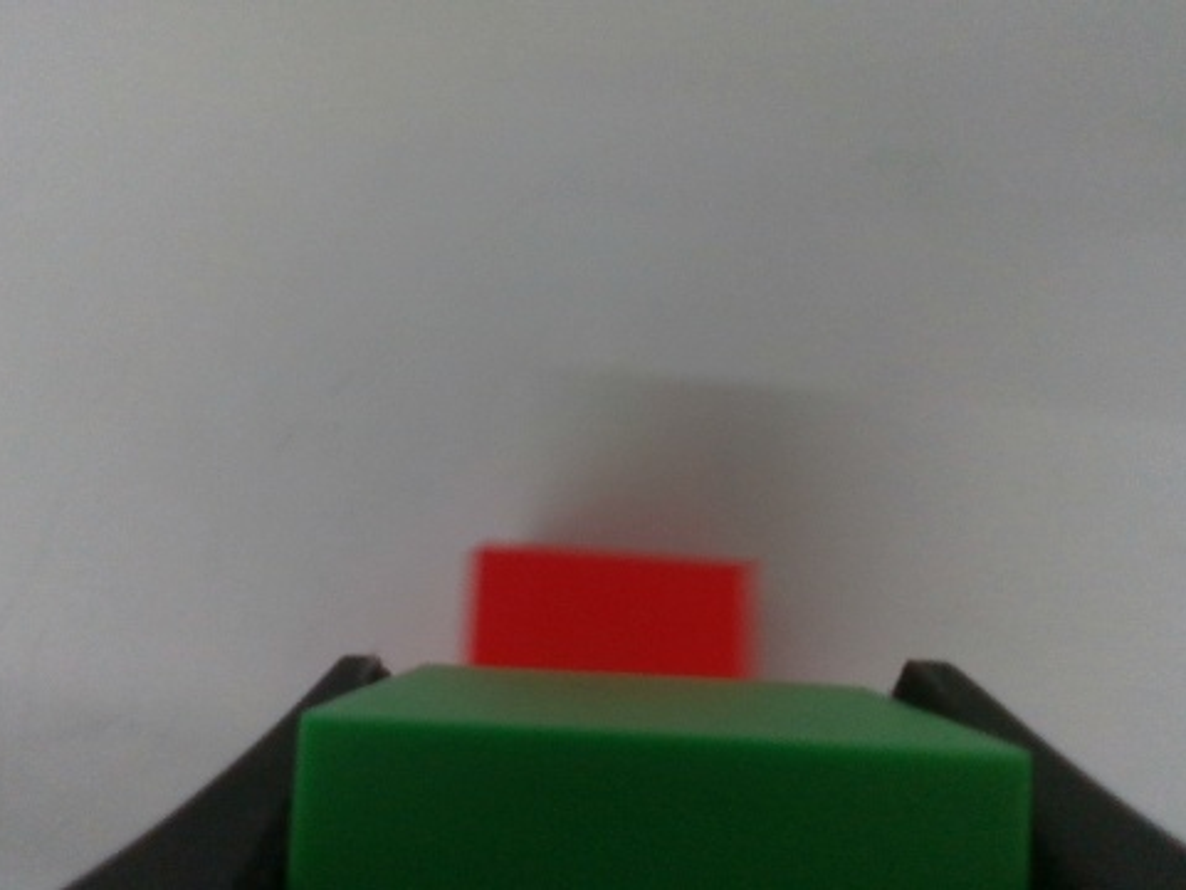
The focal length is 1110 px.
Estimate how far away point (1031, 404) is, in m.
0.244
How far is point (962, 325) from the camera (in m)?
0.249
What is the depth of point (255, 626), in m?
0.249
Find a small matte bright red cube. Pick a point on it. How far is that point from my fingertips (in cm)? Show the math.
Where the fingertips would meet: pixel (626, 751), depth ≈ 11.9 cm
Small matte bright red cube: pixel (581, 609), depth ≈ 17.6 cm
Forward = object depth - fingertip depth = 17.6 - 11.9 = 5.7 cm
Right of the fingertips ≈ -0.3 cm
Down from the fingertips ≈ -0.7 cm
Total distance = √(forward² + right² + down²) = √(5.7² + (-0.3)² + (-0.7)²) = 5.8 cm
